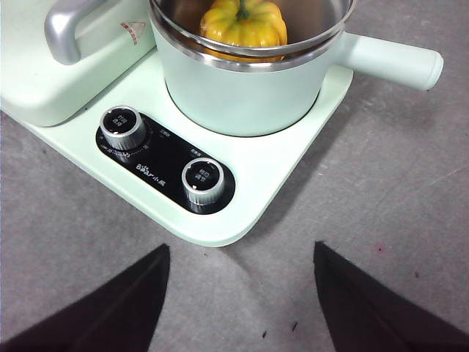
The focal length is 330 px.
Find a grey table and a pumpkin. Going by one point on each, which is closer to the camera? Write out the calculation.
Grey table: pixel (396, 191), depth ≈ 34.0 cm
Pumpkin: pixel (245, 24), depth ≈ 29.1 cm
Depths: 29.1 < 34.0
Closer: pumpkin
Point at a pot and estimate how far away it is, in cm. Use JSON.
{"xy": [242, 94], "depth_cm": 24.8}
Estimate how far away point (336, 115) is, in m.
0.38
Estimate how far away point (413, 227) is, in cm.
32.2
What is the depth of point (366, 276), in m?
0.10
